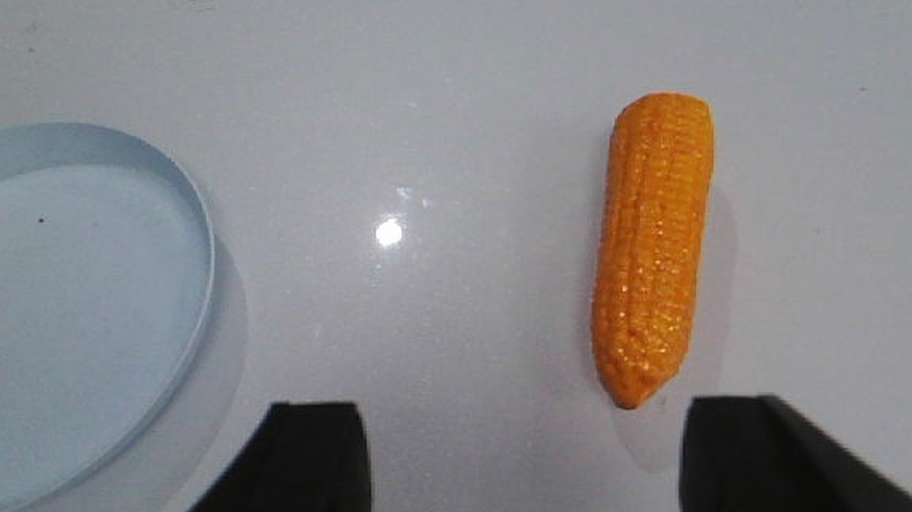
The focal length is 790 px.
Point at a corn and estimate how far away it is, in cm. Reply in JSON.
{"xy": [661, 144], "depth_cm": 31.9}
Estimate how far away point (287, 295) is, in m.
0.343
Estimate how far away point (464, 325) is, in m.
0.332
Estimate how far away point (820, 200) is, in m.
0.351
